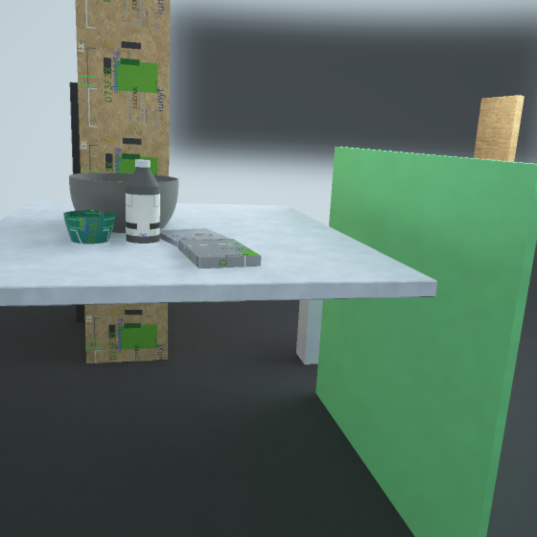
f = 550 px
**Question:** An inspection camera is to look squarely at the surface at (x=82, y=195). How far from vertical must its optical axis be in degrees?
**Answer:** 85 degrees.

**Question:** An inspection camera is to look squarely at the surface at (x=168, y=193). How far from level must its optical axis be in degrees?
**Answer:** 4 degrees.

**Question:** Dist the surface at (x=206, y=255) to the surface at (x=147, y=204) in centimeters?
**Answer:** 23 cm.

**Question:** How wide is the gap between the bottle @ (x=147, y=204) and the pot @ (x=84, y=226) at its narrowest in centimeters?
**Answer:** 2 cm.

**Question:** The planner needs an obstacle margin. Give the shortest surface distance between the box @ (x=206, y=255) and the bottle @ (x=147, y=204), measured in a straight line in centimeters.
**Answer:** 8 cm.

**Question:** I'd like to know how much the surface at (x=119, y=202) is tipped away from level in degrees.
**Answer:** 82 degrees.

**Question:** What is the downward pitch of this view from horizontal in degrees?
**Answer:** 14 degrees.

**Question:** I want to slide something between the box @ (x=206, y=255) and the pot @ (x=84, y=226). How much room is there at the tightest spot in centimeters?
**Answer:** 15 cm.

